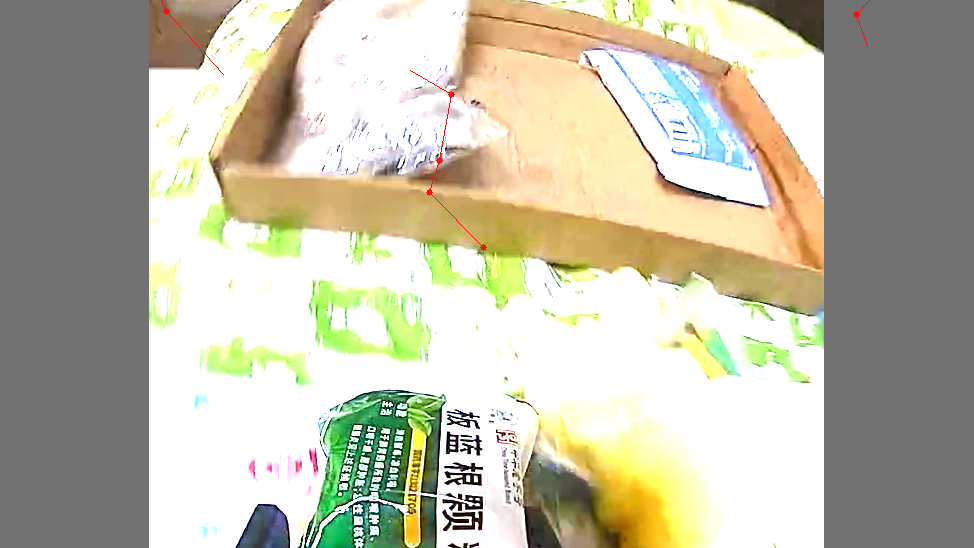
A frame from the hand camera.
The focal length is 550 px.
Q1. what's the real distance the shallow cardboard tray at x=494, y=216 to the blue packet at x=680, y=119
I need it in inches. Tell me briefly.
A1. That's roughly 6.2 in.

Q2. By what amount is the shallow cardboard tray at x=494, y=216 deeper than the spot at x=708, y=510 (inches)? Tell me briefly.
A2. I'd say 2.9 in.

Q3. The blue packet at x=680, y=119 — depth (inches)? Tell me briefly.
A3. 11.7 in.

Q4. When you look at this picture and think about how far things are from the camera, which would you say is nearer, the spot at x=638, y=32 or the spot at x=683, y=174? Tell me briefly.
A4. The spot at x=683, y=174.

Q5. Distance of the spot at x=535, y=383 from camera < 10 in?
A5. yes

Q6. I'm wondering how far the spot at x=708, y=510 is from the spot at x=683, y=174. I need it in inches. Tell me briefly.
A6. ~7.7 in

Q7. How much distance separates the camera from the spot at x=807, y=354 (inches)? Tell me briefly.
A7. Around 9.7 in.

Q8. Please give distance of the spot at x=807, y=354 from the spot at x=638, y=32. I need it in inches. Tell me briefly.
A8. Estimated: 9.5 in.

